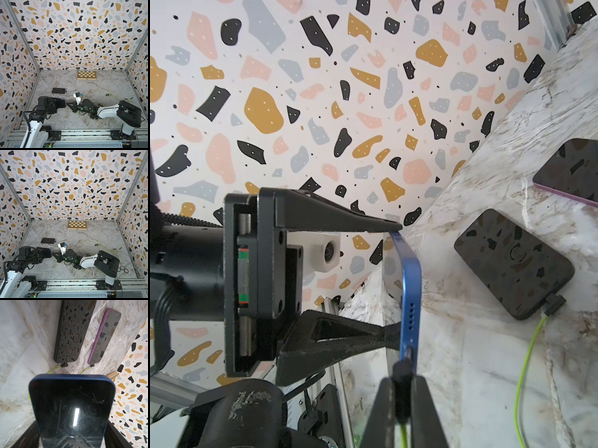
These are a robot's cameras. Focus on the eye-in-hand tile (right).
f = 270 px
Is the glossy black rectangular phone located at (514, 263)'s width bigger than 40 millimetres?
Yes
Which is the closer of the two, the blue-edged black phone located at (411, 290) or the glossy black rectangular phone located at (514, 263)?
The blue-edged black phone
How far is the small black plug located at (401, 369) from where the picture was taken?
Roughly 91 millimetres
